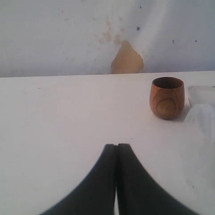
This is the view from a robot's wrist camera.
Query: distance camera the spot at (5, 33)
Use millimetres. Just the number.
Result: 609
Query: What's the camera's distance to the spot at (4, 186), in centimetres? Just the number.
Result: 29.9
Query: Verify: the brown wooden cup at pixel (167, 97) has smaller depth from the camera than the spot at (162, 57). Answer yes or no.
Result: yes
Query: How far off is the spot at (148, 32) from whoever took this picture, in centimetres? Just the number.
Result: 58.0
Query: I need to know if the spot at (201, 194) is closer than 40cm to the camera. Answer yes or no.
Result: yes
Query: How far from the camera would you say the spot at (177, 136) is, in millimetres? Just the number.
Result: 363
